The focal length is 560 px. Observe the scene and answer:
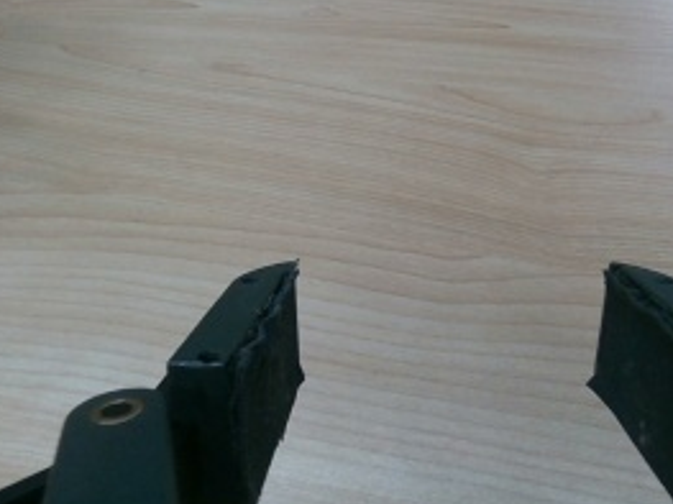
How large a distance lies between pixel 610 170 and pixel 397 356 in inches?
4.65

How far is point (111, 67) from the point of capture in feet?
0.989

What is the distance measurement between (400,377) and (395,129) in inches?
4.63

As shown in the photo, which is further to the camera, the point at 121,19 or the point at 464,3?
the point at 121,19

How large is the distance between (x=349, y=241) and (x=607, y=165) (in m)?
0.110

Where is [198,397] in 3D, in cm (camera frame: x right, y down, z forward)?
(-1.7, 1.8, 7.1)

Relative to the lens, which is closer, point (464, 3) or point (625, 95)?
point (625, 95)

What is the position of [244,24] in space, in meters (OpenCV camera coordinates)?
(-0.049, -0.124, 0.314)

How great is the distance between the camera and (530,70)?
10.22 inches

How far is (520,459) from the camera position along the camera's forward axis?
15.1 centimetres

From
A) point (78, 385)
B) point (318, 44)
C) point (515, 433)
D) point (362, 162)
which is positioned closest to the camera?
point (515, 433)

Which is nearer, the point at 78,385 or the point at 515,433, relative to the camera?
the point at 515,433

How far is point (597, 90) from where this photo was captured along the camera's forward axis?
24.5 centimetres

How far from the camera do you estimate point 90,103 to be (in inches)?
11.15

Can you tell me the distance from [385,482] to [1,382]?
0.426 ft

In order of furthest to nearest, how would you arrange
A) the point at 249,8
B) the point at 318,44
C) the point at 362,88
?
1. the point at 249,8
2. the point at 318,44
3. the point at 362,88

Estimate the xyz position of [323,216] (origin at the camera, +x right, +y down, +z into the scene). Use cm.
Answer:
(-0.4, -1.4, 21.8)

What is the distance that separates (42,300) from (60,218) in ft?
0.132

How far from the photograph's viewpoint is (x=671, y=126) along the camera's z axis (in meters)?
0.224

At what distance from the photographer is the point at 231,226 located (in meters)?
0.222

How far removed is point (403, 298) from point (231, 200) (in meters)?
0.084

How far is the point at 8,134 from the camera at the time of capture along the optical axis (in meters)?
0.275

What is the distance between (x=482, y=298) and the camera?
0.186 m
